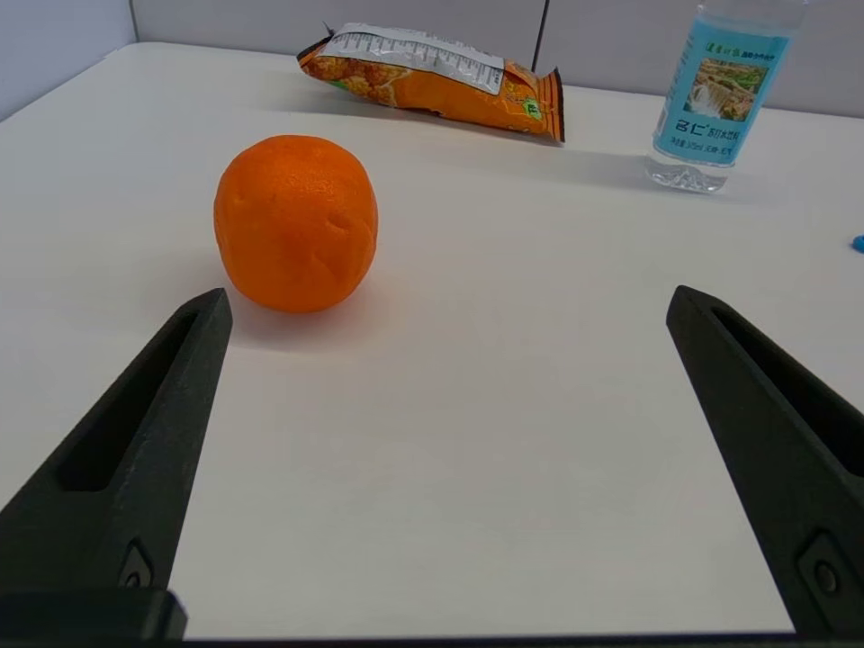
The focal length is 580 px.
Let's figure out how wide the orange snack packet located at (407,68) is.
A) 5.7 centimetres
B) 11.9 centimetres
A)
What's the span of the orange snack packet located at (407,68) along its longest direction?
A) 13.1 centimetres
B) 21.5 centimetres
B)
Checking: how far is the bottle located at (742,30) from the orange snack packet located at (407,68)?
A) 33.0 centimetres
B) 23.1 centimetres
B)
